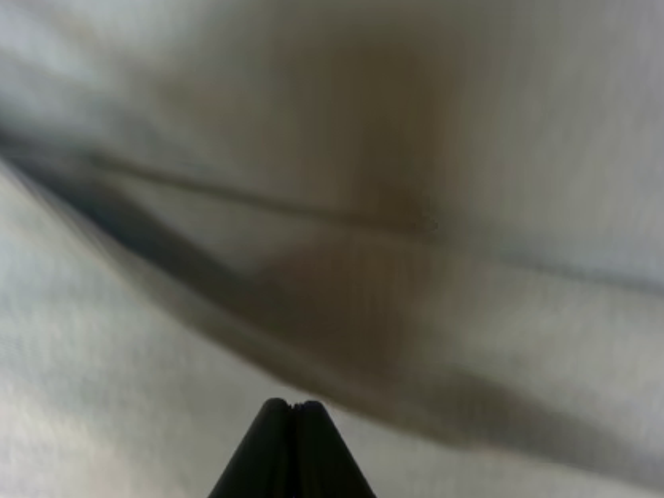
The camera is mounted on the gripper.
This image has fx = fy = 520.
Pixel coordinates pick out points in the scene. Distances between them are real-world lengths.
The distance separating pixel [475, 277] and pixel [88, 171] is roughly 7.5 cm.
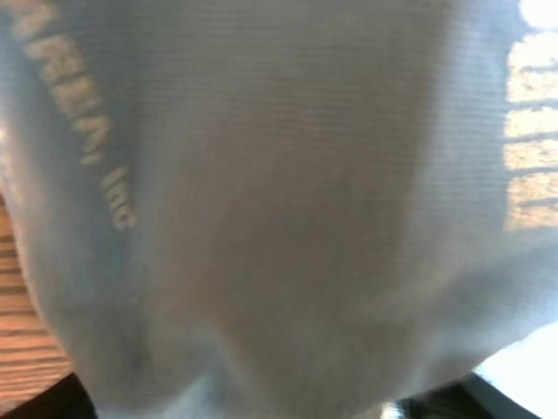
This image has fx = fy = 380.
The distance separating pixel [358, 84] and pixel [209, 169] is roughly 3.1 cm.
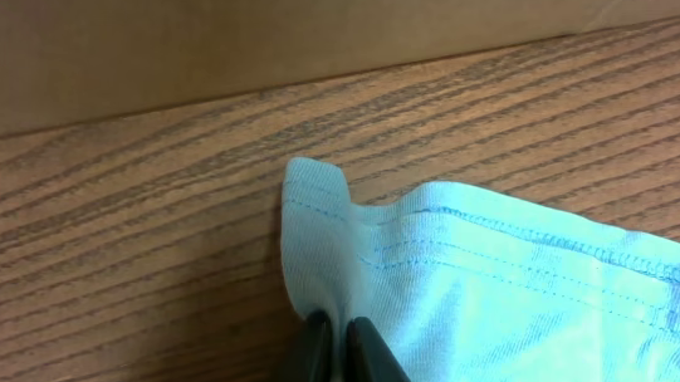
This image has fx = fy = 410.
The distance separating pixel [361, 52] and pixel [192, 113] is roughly 6.4 cm.
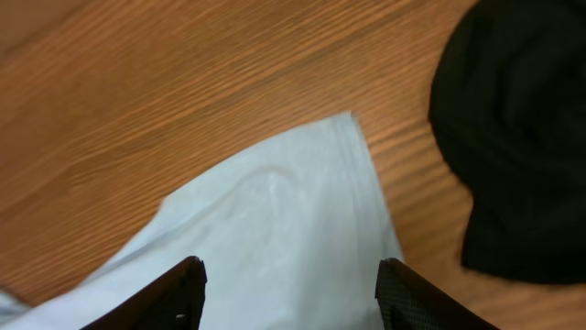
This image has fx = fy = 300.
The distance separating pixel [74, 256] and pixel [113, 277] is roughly 5.0 cm.
